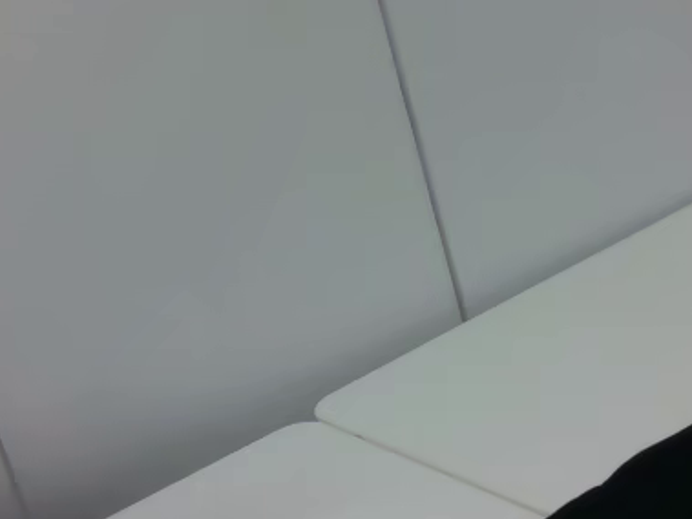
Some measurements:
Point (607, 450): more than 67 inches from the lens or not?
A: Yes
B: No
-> B
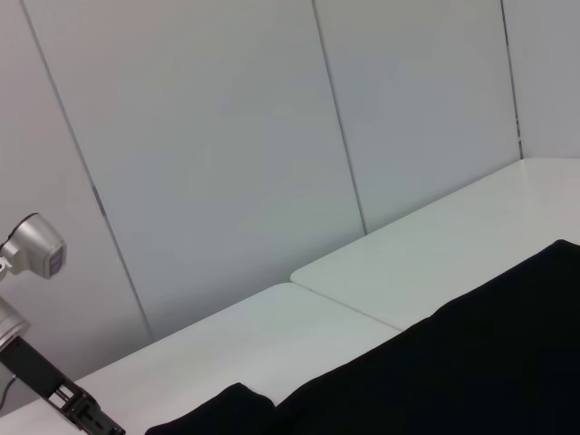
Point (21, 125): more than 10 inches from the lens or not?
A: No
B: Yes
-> B
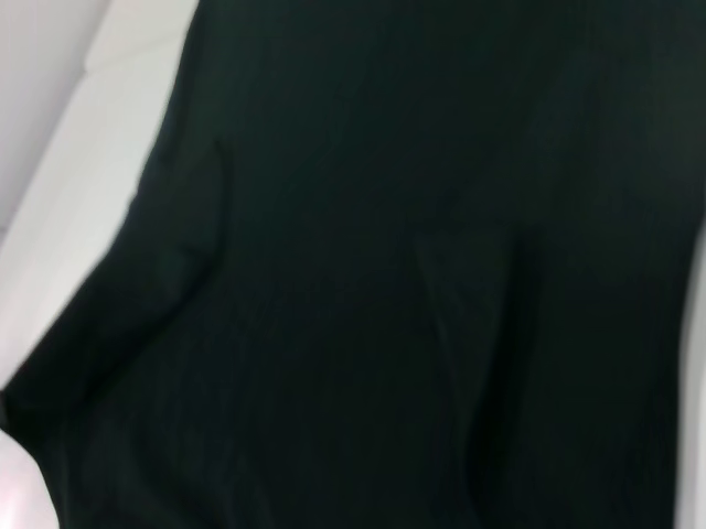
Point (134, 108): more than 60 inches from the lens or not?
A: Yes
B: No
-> B
